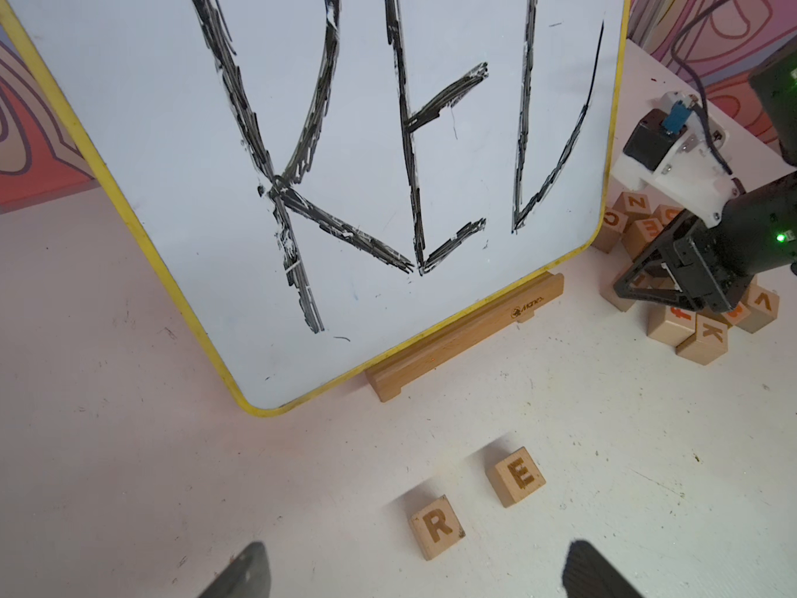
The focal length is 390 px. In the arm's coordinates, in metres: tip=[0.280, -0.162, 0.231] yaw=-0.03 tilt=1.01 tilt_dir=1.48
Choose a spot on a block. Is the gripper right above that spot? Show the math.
Block: pixel (436, 526)
Going straight down, the gripper lands at: (390, 586)
Gap right in the picture ≈ 0.031 m
Gap up in the picture ≈ 0.035 m
Picture right, in the arm's axes = (cos(yaw), sin(yaw)) = (cos(-0.03), sin(-0.03)) = (1.000, -0.030)
Picture up, in the arm's axes = (-sin(yaw), cos(yaw)) = (0.030, 1.000)
Move = gap right · picture right + gap up · picture up = 0.031 · (1.000, -0.030) + 0.035 · (0.030, 1.000) = (0.032, 0.034) m
Goal = tip + move = (0.280, -0.162) + (0.032, 0.034) = (0.312, -0.128) m
Length of the move = √(0.032² + 0.034²) = 0.047 m
Lined up (within 0.02 m)? 0.047 ≥ 0.02, so no
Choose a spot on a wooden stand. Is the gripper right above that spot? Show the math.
Wooden stand: pixel (510, 309)
Going straight down, the gripper lands at: (390, 586)
Gap right in the picture ≈ 0.097 m
Gap up in the picture ≈ 0.195 m
Picture right, in the arm's axes = (cos(yaw), sin(yaw)) = (cos(-0.03), sin(-0.03)) = (1.000, -0.030)
Picture up, in the arm's axes = (-sin(yaw), cos(yaw)) = (0.030, 1.000)
Move = gap right · picture right + gap up · picture up = 0.097 · (1.000, -0.030) + 0.195 · (0.030, 1.000) = (0.103, 0.192) m
Goal = tip + move = (0.280, -0.162) + (0.103, 0.192) = (0.383, 0.030) m
Length of the move = √(0.103² + 0.192²) = 0.218 m
Lined up (within 0.02 m)? 0.218 ≥ 0.02, so no
